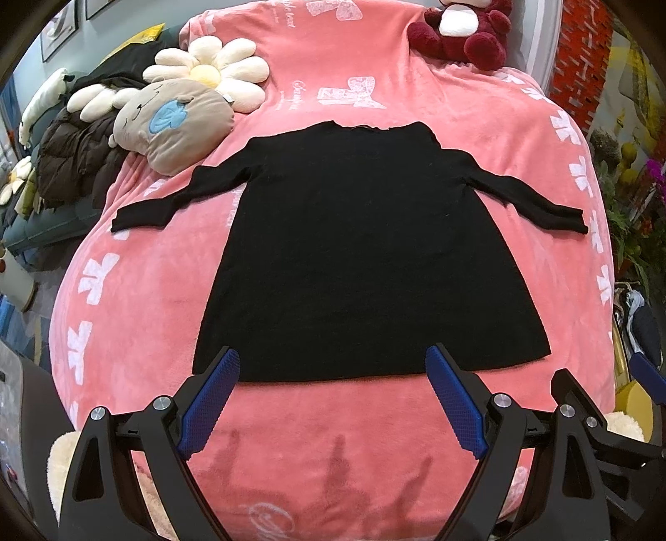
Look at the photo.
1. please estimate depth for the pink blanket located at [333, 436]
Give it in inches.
around 8.2 in
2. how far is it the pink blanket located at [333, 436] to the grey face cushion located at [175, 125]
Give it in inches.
around 28.2 in
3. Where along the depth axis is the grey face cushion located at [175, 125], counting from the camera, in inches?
around 18.4 in
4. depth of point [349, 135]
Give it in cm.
around 47.2 cm
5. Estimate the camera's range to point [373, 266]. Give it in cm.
around 29.3 cm
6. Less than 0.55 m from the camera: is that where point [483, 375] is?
yes
